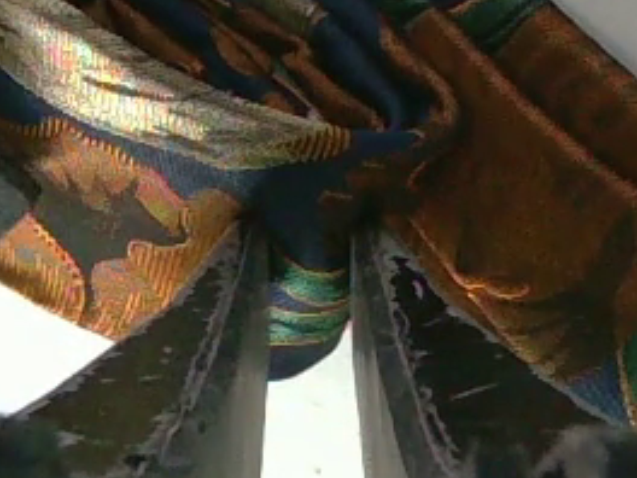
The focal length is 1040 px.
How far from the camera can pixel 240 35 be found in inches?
5.83

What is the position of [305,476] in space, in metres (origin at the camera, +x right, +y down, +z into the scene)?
(-0.003, 0.047, 0.216)

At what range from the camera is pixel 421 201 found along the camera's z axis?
0.473 feet

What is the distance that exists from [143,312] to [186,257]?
15mm

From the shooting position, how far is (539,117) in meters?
0.130

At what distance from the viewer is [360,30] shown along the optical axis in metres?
0.141

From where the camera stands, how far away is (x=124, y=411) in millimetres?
82

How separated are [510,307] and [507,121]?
0.98 inches

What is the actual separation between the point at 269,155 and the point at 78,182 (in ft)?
0.092

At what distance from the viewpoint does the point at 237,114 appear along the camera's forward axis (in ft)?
0.405

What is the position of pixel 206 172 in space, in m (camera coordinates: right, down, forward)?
(-0.014, -0.009, 0.130)

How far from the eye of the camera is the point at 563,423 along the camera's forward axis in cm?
8.0

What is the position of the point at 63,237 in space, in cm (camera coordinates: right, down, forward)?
(-3.6, 0.0, 14.6)

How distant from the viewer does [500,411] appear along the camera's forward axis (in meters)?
0.081

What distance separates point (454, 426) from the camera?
0.255 ft

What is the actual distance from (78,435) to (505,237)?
7.5 centimetres

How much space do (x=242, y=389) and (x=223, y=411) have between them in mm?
15

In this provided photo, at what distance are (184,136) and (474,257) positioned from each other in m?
0.043
